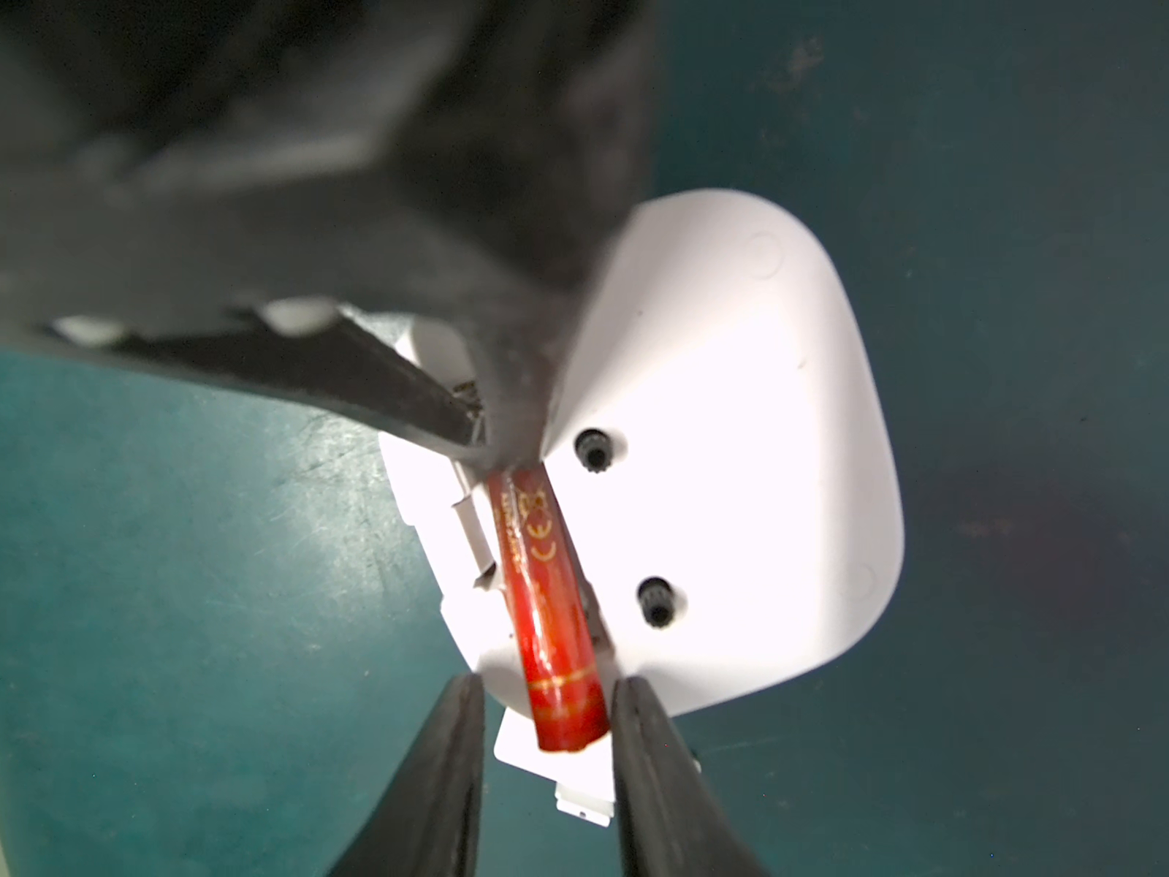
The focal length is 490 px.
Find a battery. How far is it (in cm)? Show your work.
Location: (540, 592)
Endpoints: (511, 618), (581, 603)
Apparent size = √((581 − 511)² + (618 − 603)²) = 72 px
Physical size ≈ 1.3 cm
Distance from the camera = focal length × physical size ÷ apparent size = 490 × 1.3 ÷ 72 = 8.8 cm
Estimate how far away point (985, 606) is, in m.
0.135
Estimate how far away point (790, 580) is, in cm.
9.5
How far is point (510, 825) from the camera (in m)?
0.153
